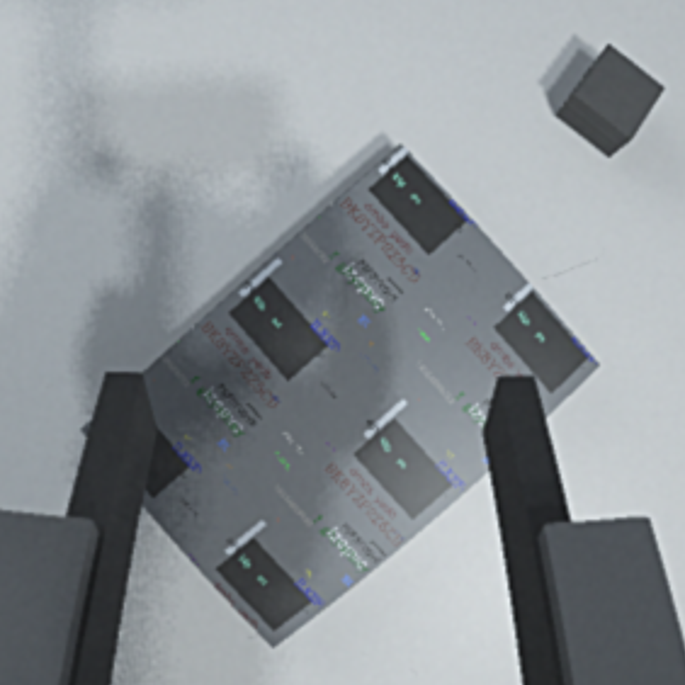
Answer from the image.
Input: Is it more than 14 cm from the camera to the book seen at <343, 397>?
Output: yes
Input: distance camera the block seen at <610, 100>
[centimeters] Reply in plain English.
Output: The block seen at <610, 100> is at a depth of 25.4 cm.
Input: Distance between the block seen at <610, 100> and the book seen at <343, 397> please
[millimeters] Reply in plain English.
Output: The distance separating the block seen at <610, 100> and the book seen at <343, 397> is roughly 160 mm.
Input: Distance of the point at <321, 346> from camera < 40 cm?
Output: yes
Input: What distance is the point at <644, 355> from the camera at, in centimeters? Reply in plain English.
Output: The point at <644, 355> sits 28.3 cm from the camera.
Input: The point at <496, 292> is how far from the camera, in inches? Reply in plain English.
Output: The estimated depth of the point at <496, 292> from the camera is 10.3 in.
